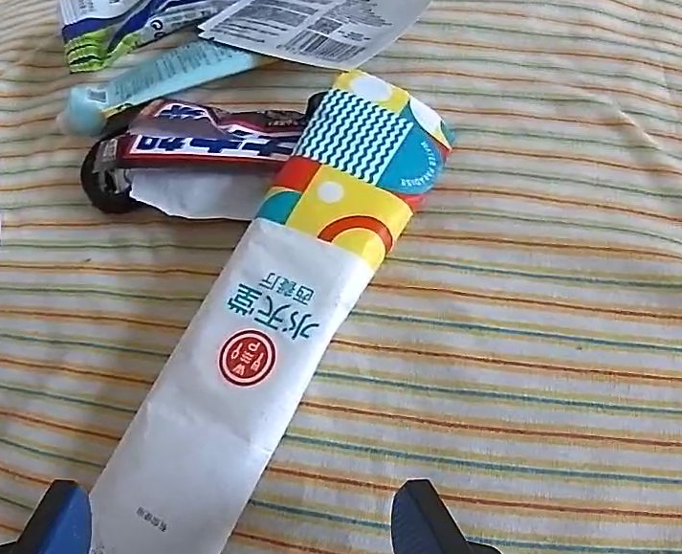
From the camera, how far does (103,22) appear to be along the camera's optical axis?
8.99 inches

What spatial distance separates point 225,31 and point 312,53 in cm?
4.4

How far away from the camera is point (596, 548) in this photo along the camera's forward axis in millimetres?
123

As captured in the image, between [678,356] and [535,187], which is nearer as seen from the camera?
[678,356]

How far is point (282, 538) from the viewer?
13.5 cm

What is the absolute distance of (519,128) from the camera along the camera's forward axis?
0.612ft

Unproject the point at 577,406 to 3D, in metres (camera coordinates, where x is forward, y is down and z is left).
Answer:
(0.141, 0.031, -0.062)

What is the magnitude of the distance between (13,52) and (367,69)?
0.612ft

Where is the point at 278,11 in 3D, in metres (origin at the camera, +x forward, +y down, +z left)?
(0.220, -0.107, 0.021)

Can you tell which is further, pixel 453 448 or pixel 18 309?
pixel 18 309

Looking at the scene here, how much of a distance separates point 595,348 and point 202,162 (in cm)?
12.8

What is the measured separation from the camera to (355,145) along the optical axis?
0.551 ft

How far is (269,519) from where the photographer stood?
0.452ft

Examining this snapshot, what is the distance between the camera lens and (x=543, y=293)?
0.158 meters

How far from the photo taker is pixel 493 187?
177 mm

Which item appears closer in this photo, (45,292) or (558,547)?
(558,547)

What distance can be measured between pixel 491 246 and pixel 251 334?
73 millimetres

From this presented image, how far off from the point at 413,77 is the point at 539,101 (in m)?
0.045

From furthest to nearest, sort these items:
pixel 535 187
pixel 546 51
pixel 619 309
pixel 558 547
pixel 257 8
pixel 257 8
pixel 546 51
pixel 535 187
pixel 619 309
pixel 558 547

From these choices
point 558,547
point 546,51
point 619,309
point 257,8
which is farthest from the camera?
point 257,8

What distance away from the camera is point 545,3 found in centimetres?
21.7

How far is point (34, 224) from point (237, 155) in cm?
8.6

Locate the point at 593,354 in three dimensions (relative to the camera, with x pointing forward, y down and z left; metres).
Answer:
(0.147, 0.019, -0.068)
